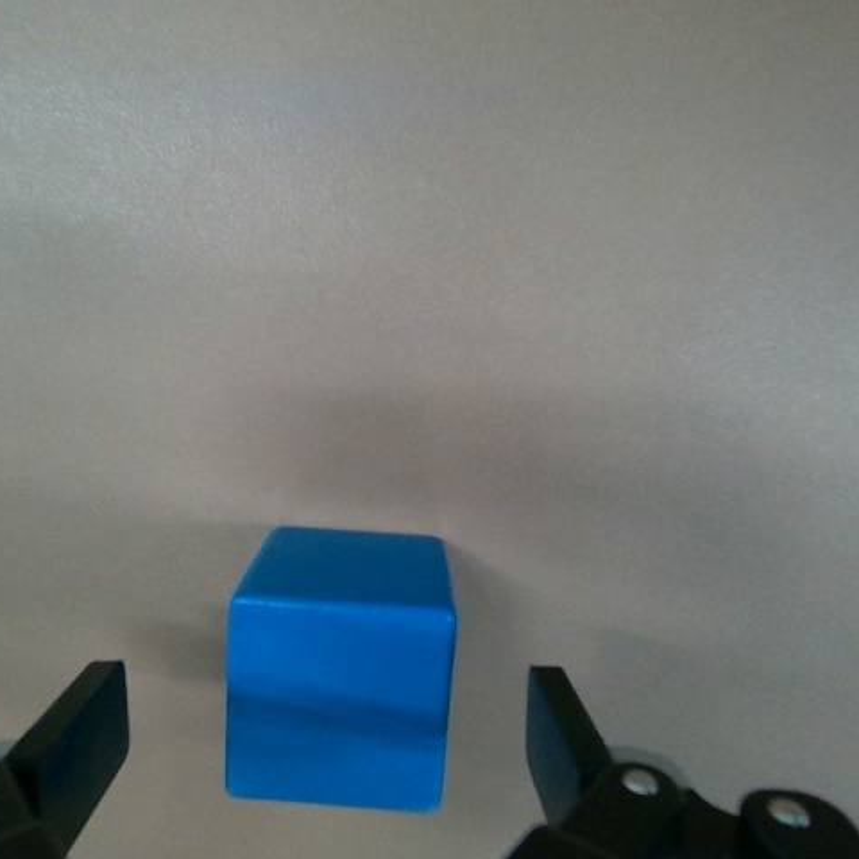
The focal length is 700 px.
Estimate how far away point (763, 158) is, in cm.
17.2
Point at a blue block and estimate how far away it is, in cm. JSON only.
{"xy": [342, 616], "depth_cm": 14.3}
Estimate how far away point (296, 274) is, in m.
0.180
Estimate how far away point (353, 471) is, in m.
0.189
